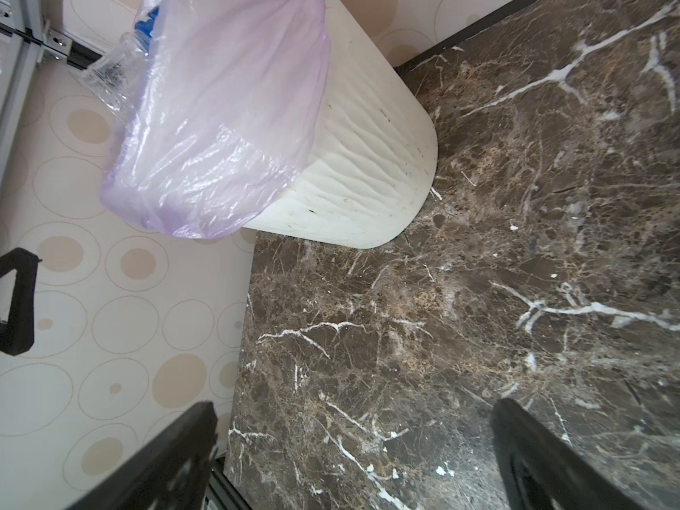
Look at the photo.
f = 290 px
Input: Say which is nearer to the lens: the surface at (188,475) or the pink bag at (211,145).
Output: surface at (188,475)
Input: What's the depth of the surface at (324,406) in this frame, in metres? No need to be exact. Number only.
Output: 0.44
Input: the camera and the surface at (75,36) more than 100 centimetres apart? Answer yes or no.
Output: No
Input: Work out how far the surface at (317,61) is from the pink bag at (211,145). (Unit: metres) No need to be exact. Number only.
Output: 0.09
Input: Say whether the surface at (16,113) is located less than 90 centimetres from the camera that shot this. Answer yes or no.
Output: Yes
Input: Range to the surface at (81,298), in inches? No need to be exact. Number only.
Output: 21
